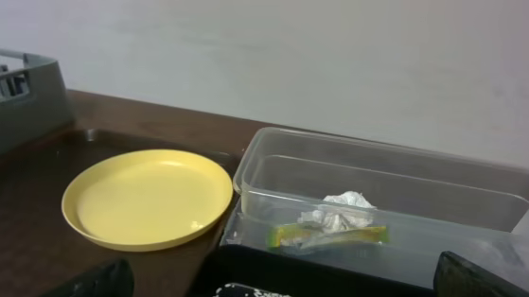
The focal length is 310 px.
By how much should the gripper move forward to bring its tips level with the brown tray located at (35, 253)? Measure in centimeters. 15.6 cm
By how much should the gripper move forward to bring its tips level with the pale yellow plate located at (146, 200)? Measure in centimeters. 24.5 cm
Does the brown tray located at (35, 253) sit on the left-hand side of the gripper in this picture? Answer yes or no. Yes
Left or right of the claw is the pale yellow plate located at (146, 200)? Left
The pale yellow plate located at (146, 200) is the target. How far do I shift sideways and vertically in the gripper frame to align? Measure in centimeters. Left: 15.9 cm, down: 11.5 cm
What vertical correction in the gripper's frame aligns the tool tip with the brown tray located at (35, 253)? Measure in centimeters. Down: 12.2 cm
